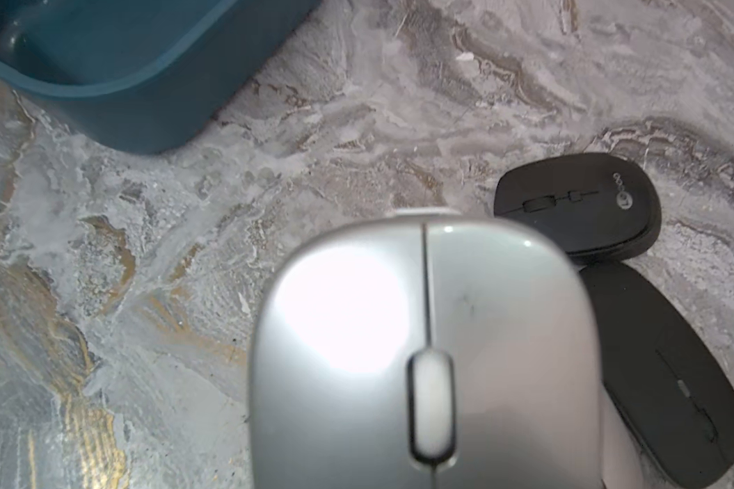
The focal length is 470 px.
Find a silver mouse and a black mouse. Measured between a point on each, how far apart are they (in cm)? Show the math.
Silver mouse: pixel (428, 382), depth ≈ 6.8 cm
Black mouse: pixel (586, 197), depth ≈ 25.5 cm
Offset across the image ≈ 9.3 cm
Depth offset = 25.5 − 6.8 = 18.7 cm
Distance = √(offset across the image² + depth offset²) = √(9.3² + 18.7²) = 20.9 cm
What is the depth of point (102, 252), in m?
0.246
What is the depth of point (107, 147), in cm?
26.8
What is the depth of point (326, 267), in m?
0.070
